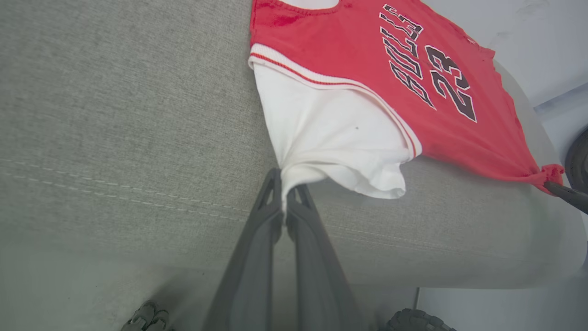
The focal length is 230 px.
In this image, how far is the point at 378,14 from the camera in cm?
28.4

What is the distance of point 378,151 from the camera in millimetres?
166

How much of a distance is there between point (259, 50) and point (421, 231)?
0.767 ft

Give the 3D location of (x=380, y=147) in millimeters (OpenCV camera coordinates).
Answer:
(67, -8, 172)

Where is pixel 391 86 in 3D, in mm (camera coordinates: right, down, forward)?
(100, -73, 228)

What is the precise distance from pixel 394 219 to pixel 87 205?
24.1 cm

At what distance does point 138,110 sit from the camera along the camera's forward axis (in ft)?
0.452

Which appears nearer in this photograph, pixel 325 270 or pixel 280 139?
pixel 325 270

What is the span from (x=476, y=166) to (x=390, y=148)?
0.164 metres

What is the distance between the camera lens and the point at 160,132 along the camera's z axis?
0.141 m

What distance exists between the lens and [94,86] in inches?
5.13

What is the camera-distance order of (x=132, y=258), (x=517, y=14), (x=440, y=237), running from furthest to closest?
(x=517, y=14) > (x=440, y=237) > (x=132, y=258)

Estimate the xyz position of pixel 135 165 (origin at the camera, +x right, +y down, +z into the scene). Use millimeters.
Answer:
(-94, 4, 133)

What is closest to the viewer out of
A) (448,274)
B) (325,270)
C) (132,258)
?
(325,270)

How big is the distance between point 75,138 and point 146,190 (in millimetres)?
47

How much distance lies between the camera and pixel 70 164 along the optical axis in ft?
0.394

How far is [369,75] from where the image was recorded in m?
0.216

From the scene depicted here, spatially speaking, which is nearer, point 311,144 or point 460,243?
point 311,144

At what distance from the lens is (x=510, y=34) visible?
2.320 feet

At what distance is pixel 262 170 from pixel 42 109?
0.432ft

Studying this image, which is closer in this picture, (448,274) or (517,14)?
(448,274)

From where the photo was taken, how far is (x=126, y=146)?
13.2 cm

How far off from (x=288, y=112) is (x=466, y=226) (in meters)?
0.266
